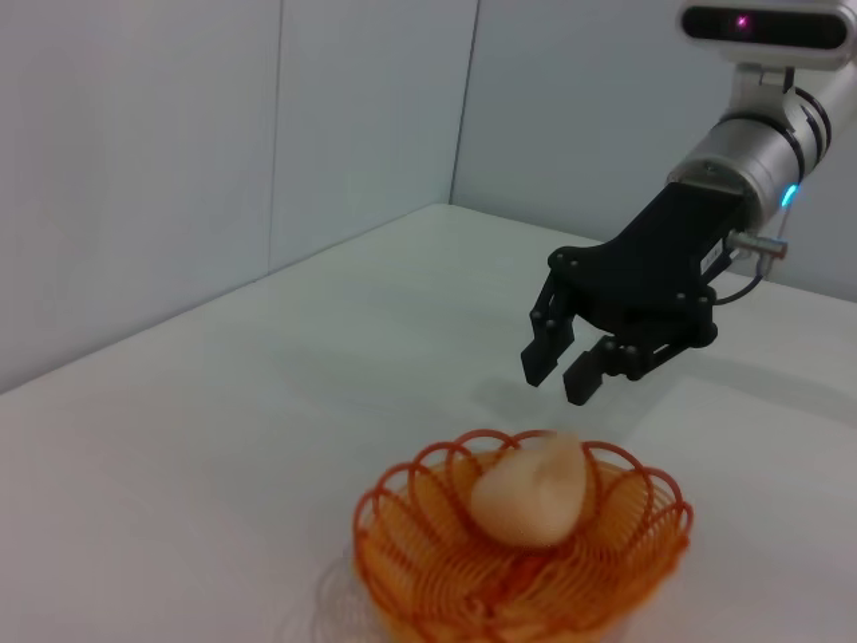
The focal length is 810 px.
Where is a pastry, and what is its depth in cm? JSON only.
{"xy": [532, 489], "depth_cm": 37.9}
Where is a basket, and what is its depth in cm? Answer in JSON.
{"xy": [390, 537], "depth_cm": 36.9}
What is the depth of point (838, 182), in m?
0.78
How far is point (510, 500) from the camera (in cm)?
37.5
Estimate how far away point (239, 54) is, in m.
0.54
